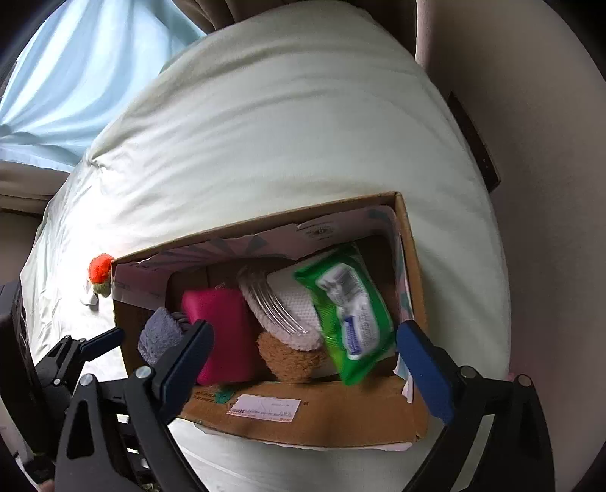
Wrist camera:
Is the spot at pixel (502,251) set back farther from the camera than the spot at pixel (173,98)?
Answer:
No
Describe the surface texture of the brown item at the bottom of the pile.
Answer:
Fuzzy and nubby
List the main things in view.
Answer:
There is an open cardboard box holding a green packet, a pink item, a grey cloth, a white textured cloth and a fuzzy brown item, with a small orange object beside the box, pale fabric underneath and black and blue gripper fingers in front.
which one closer to camera, the spot at pixel (406,119) or the cardboard box seen at (322,416)?
Answer:
The cardboard box seen at (322,416)
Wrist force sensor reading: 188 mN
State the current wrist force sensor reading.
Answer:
188 mN
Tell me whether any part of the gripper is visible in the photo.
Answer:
Yes, the gripper's fingers are visible.
For this photo, is the spot at pixel (157,201) or the spot at pixel (225,309) closer to the camera?
Answer:
The spot at pixel (225,309)
